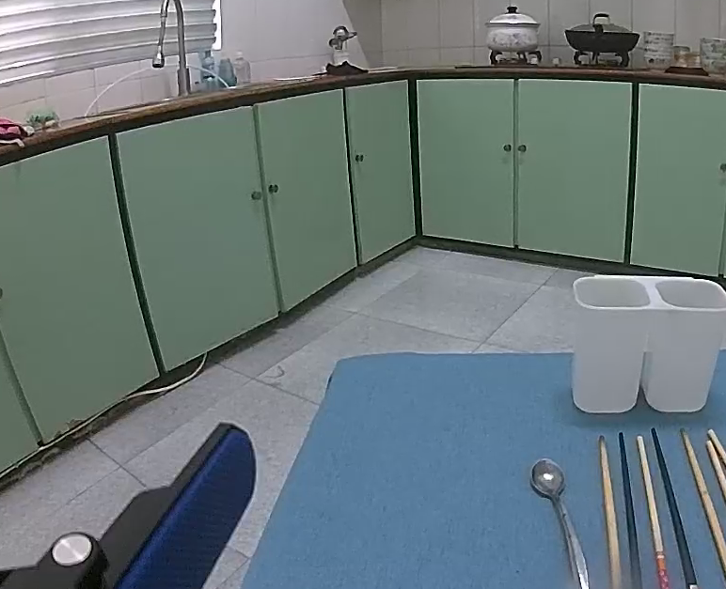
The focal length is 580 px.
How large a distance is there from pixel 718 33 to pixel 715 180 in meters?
0.781

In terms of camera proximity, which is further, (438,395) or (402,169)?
(402,169)

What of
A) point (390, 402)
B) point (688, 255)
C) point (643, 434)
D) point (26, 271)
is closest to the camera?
point (643, 434)

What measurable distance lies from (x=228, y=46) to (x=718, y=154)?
6.291 feet

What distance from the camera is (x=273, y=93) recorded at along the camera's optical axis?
1.728 m

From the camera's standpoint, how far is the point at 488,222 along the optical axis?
2.329 meters

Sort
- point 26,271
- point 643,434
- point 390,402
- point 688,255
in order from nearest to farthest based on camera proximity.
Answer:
1. point 643,434
2. point 390,402
3. point 26,271
4. point 688,255

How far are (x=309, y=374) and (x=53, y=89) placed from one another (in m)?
1.260

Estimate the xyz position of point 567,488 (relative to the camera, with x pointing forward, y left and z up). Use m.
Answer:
(0.443, -0.165, -0.165)

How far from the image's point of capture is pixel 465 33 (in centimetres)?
262.1

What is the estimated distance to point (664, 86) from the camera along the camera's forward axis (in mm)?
1672

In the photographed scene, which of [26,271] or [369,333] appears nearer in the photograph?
[26,271]

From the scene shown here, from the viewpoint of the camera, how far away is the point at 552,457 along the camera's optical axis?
0.484 meters

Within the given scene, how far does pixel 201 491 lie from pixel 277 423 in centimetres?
139.9

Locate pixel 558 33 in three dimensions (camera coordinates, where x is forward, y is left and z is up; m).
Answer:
(2.333, -0.846, 1.200)

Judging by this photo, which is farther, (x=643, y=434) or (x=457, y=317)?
(x=457, y=317)

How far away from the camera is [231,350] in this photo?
1832mm

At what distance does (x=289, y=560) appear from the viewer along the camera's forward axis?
1.354 feet

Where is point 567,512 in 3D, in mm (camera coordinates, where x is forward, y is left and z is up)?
(415, -155, -176)

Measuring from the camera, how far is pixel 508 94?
2059 mm

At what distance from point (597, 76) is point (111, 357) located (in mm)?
1801

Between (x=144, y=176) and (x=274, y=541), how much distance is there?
4.082 feet

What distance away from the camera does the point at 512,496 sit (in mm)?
447
